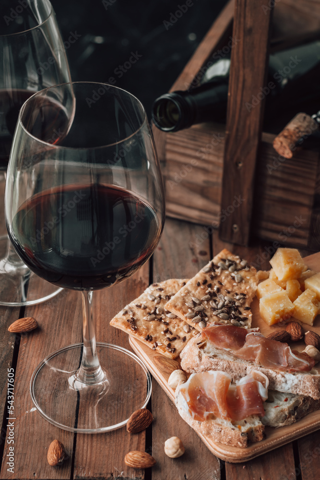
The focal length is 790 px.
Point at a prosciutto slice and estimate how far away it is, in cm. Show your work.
Position in the image: (257, 348)
Endpoints: (203, 330), (312, 367)
Size in pixels = √((312 − 203)² + (367 − 330)²) = 115 px
True size ≈ 8.4 cm
Distance = focal length × true size / size in pixels = 790 × 8.4 / 115 = 57.7 cm
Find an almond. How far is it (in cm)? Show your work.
Position in the image: (139, 460)
Endpoints: (124, 458), (155, 462)
Size in pixels = √((155 − 124)² + (462 − 458)²) = 31 px
True size ≈ 2.1 cm
Distance = focal length × true size / size in pixels = 790 × 2.1 / 31 = 53.5 cm
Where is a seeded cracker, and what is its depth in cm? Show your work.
Position in the image: (219, 293)
Endpoints: (178, 315), (266, 272)
Size in pixels = √((266 − 178)² + (315 − 272)²) = 98 px
True size ≈ 8.0 cm
Distance = focal length × true size / size in pixels = 790 × 8.0 / 98 = 64.5 cm
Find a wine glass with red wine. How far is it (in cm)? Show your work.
Position in the image: (87, 235)
Endpoints: (82, 82), (91, 430)
Size in pixels = √((91 − 82)² + (430 − 82)²) = 348 px
True size ≈ 22.3 cm
Distance = focal length × true size / size in pixels = 790 × 22.3 / 348 = 50.6 cm
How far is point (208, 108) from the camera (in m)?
0.72
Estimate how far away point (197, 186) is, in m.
0.78
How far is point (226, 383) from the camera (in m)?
0.54
